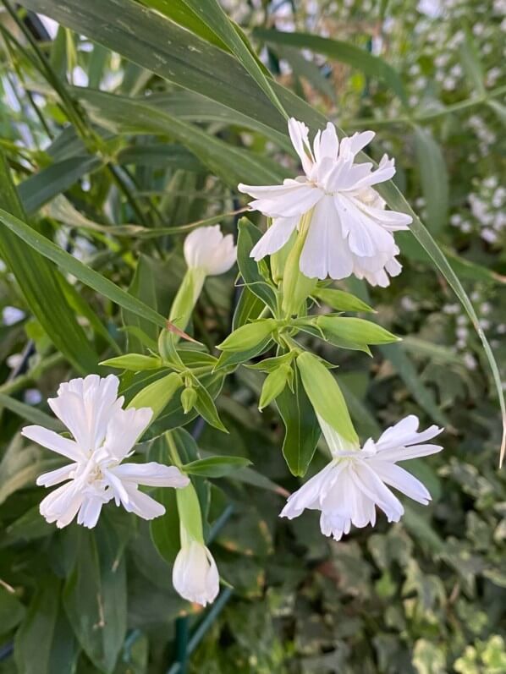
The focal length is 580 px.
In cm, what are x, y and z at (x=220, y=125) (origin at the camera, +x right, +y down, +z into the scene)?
(-3, -17, 46)

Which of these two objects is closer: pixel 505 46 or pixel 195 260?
pixel 195 260

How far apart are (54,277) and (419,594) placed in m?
0.57

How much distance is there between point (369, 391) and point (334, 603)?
25 centimetres

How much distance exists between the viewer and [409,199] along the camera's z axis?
785mm

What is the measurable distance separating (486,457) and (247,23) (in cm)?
60

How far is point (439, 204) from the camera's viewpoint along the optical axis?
552 millimetres

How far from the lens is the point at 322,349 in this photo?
2.40ft

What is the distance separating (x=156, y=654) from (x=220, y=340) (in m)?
0.28

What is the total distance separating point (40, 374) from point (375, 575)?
52 cm

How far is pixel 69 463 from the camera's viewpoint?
313 millimetres

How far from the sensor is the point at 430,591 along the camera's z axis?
0.66 m

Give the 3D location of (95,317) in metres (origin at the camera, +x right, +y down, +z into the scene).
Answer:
(-0.08, -0.01, 0.30)

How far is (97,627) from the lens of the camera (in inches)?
13.3

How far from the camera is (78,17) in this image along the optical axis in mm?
248

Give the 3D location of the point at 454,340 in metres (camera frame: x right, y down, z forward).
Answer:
(0.26, 0.00, 0.75)

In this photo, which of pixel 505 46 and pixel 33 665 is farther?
pixel 505 46

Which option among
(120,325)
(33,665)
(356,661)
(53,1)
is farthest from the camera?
(356,661)

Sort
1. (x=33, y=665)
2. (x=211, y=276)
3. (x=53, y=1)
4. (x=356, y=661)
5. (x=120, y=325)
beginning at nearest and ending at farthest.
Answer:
(x=53, y=1)
(x=33, y=665)
(x=120, y=325)
(x=211, y=276)
(x=356, y=661)

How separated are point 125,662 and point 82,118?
13.8 inches

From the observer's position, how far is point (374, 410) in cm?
74

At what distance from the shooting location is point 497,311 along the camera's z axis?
742 mm

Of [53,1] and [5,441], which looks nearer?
[53,1]
